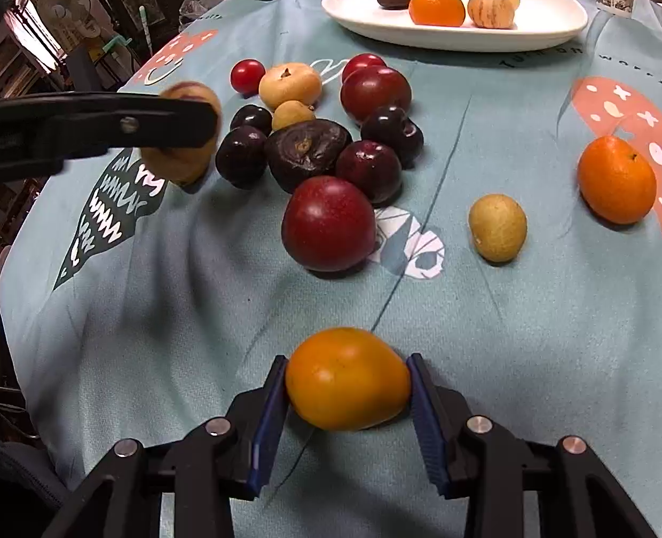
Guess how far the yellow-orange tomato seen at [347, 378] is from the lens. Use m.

0.094

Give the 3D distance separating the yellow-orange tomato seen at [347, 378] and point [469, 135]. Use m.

0.146

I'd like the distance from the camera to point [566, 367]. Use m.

0.102

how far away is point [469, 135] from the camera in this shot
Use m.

0.161

